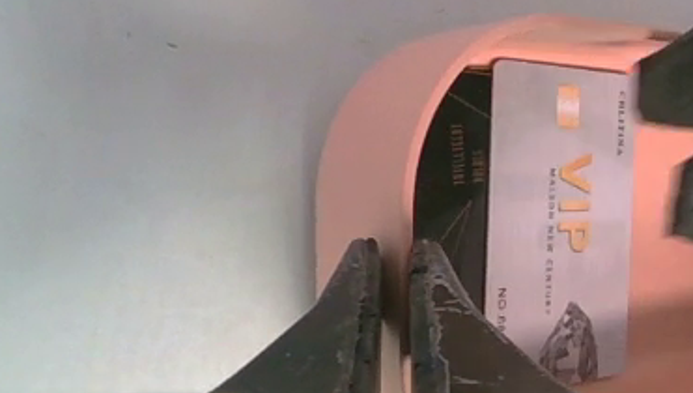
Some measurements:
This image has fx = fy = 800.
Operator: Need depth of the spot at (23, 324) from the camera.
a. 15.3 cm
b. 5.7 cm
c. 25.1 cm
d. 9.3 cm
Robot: a. 15.3 cm
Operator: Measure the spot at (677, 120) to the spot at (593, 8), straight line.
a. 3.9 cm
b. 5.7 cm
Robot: b. 5.7 cm
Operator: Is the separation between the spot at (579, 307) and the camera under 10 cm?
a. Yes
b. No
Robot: b. No
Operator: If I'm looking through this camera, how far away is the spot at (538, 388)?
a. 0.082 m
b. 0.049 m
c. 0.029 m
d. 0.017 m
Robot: a. 0.082 m
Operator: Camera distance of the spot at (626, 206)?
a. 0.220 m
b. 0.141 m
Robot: a. 0.220 m
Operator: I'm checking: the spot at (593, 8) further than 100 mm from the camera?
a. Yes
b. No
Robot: a. Yes
